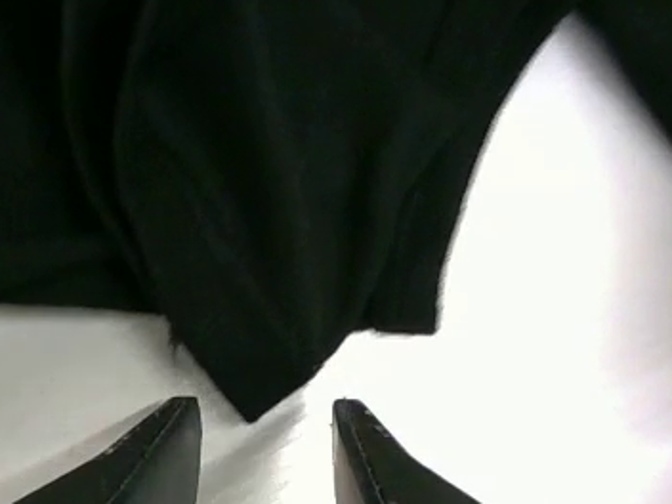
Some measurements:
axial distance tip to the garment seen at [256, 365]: 0.7 cm.
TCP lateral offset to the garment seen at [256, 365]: Left by 0.1 cm.
